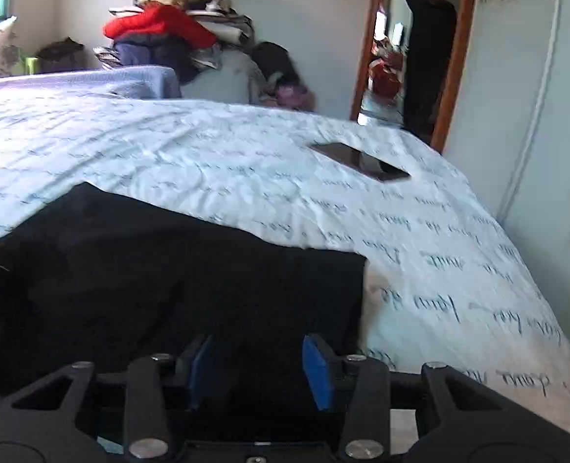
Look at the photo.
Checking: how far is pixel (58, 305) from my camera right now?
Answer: about 19.8 centimeters
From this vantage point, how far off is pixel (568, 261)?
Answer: about 57.0 centimeters
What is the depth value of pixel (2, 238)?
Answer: about 24.7 centimeters
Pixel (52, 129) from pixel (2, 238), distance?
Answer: about 38.8 centimeters
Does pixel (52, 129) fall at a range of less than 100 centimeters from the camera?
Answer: yep
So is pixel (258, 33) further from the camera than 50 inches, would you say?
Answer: yep
